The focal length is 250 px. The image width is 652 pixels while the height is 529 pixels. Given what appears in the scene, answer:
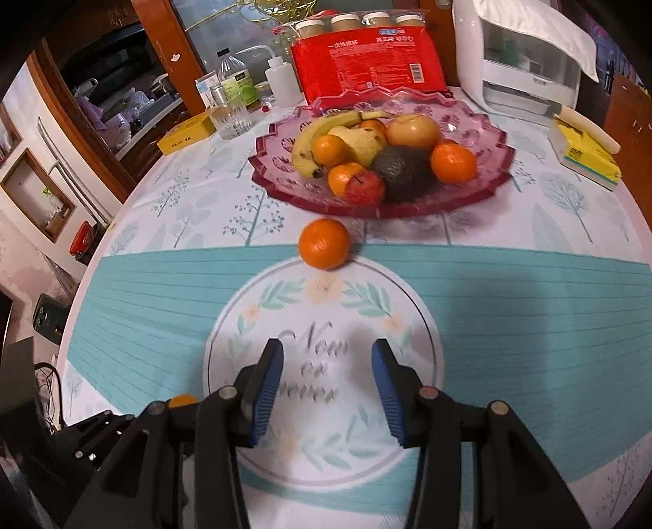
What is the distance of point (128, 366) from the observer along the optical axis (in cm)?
22.0

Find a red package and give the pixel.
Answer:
(367, 61)

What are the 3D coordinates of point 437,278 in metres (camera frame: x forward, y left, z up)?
(0.197, -0.094, 0.001)

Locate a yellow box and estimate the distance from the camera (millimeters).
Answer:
(188, 132), 475 millimeters

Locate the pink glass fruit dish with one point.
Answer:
[495, 179]

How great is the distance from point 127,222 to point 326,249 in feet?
1.55

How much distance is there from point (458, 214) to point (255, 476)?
30.4 centimetres

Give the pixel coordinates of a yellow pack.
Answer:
[587, 157]

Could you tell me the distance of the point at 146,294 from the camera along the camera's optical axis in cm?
26.7

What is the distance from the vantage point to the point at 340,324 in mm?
197

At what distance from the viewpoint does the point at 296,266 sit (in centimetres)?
23.4

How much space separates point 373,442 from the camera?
5.78 inches

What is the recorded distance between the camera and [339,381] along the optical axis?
0.573ft

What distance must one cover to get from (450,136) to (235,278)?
0.994ft

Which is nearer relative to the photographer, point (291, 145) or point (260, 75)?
point (291, 145)

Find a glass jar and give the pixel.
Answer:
[232,118]

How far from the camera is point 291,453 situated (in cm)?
15.3

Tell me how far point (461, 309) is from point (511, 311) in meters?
0.05

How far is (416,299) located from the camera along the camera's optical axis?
19.3 cm

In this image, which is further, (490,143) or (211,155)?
(211,155)

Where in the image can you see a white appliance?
[526, 77]

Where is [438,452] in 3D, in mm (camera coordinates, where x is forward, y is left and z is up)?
(50, -30, -46)
